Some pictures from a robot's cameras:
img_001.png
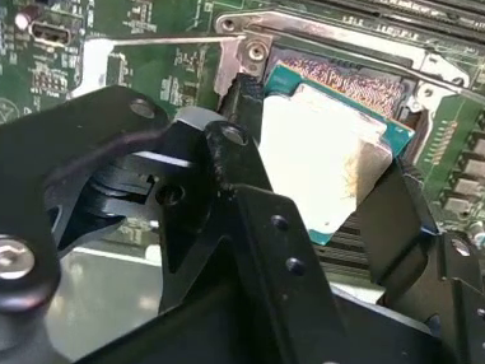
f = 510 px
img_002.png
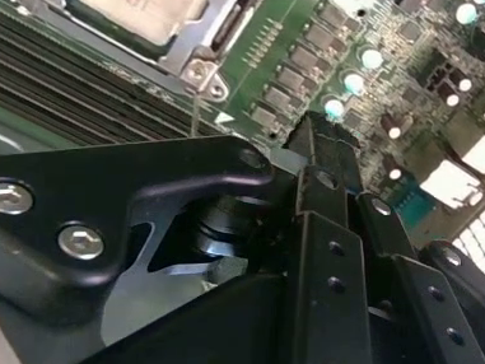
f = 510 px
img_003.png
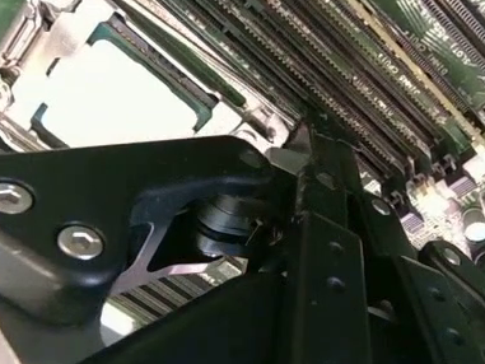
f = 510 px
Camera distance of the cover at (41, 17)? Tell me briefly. Estimated at 153 millimeters.
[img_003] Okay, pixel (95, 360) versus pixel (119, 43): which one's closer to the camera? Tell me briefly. Pixel (95, 360), I think.
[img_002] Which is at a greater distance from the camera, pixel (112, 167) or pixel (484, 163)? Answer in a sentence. Pixel (484, 163), it's more distant.
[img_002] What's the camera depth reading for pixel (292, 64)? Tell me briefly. About 210 millimeters from the camera.
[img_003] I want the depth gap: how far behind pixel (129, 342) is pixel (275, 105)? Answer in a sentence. Pixel (275, 105) sits 93 millimeters further back.
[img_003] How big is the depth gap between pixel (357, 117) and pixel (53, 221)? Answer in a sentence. The gap is 83 millimeters.
